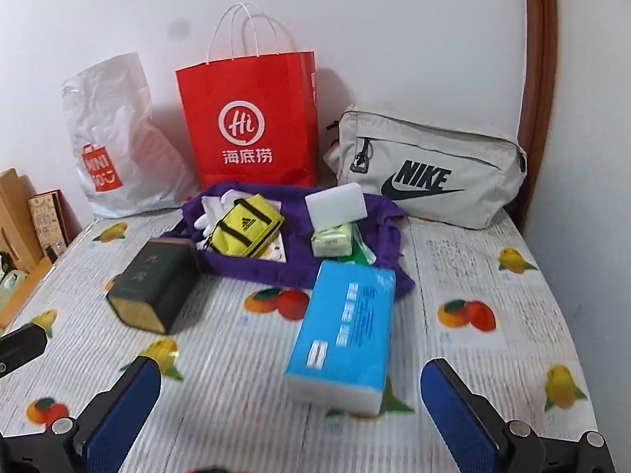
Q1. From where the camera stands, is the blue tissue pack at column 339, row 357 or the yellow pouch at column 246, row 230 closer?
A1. the blue tissue pack

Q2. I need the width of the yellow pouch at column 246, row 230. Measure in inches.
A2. about 3.1 in

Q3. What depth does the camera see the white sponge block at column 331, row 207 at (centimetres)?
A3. about 44.1 cm

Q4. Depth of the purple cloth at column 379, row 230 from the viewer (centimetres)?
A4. about 45.7 cm

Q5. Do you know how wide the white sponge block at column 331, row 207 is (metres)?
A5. about 0.055 m

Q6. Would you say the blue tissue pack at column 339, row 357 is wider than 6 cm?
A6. yep

